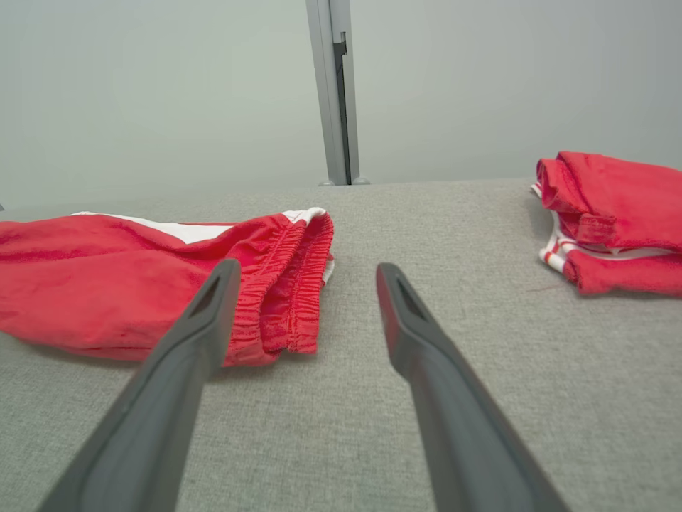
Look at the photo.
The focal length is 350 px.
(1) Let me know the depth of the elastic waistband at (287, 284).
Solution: Around 20.4 centimeters
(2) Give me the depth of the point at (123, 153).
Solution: Around 72.9 centimeters
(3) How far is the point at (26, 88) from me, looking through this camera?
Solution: Around 66.3 centimeters
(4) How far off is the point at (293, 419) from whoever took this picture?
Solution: Around 17.3 centimeters
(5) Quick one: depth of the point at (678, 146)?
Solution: Around 59.6 centimeters
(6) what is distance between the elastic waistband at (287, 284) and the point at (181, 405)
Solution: Around 14.1 centimeters
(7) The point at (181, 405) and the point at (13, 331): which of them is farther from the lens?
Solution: The point at (13, 331)
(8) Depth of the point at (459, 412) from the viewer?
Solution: Around 6.6 centimeters
